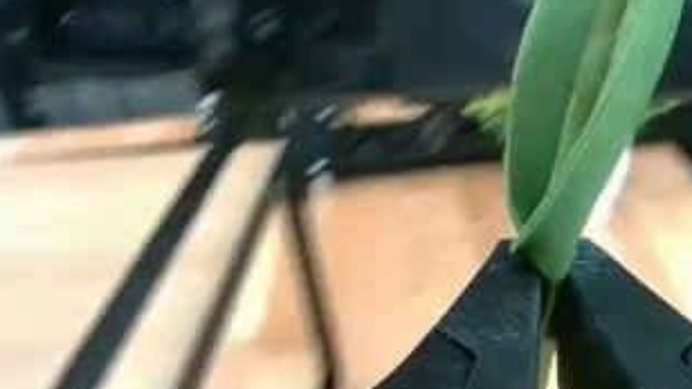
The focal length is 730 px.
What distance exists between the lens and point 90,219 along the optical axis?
0.309m

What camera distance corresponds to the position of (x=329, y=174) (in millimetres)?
622

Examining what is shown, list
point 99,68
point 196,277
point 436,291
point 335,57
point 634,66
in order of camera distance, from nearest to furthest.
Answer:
point 634,66
point 335,57
point 99,68
point 196,277
point 436,291

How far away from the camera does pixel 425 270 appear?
0.495 m

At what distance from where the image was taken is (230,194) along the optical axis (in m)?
0.310

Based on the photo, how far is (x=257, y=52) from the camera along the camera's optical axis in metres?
0.154

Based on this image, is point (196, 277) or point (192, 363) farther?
point (196, 277)

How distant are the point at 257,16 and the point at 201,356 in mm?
120

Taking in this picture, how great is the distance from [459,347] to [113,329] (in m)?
0.138

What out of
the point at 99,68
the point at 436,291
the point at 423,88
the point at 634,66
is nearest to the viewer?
the point at 634,66

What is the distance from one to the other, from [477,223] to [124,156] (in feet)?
0.885

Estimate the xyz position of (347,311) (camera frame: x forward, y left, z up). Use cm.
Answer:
(47.1, -0.2, -7.3)

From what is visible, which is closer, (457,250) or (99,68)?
(99,68)

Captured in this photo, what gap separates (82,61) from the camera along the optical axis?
16.9cm

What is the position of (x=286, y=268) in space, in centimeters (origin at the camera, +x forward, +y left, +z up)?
(52.0, 3.9, -5.1)

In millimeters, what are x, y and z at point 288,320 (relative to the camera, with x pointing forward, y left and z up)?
(473, 34, -78)

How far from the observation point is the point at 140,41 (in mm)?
169

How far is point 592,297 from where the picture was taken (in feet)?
0.262

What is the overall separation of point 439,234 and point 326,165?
13.6cm

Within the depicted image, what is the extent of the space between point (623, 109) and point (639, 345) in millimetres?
34

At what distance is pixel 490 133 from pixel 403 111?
0.105 m

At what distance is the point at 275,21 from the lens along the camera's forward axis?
0.498 ft

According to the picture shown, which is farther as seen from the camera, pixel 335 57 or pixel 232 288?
pixel 232 288
